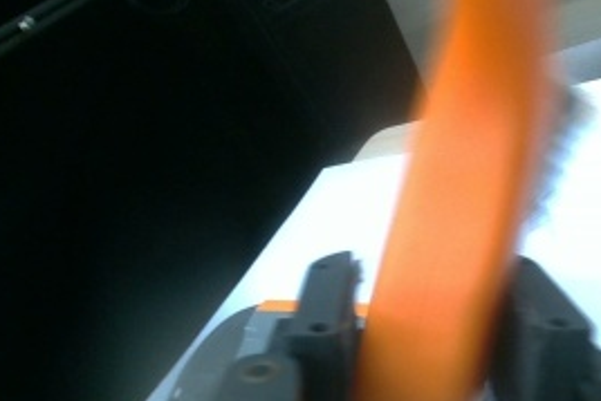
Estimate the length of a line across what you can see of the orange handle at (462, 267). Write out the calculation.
True size ≈ 2.2 cm
Opposite edges: (385, 248), (505, 278)
Size in the image = √((505 − 385)² + (278 − 248)²) = 124 px
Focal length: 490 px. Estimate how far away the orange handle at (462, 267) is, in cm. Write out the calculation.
Depth = focal length × true size / size in the image = 490 × 2.2 / 124 = 8.7 cm
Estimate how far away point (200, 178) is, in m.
1.304
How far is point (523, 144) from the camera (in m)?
0.088
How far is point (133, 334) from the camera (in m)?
1.138
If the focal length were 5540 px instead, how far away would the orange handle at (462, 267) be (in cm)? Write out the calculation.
Depth = focal length × true size / size in the image = 5540 × 2.2 / 124 = 98.3 cm
